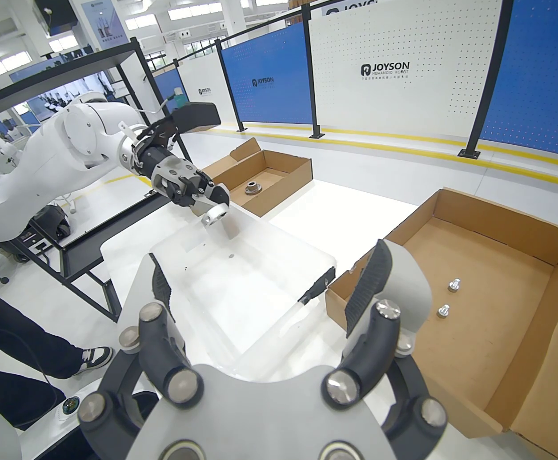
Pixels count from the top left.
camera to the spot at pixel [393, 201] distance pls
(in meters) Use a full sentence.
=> Looking through the camera, the spot at pixel [393, 201] is about 0.52 m away.
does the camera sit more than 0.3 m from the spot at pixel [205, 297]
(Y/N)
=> Y
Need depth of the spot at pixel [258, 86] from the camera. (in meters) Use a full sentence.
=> The spot at pixel [258, 86] sits 2.70 m from the camera.
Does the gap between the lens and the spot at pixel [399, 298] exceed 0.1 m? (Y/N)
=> N
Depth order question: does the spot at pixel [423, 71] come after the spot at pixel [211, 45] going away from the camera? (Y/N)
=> N
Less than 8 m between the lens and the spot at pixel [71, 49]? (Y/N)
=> Y
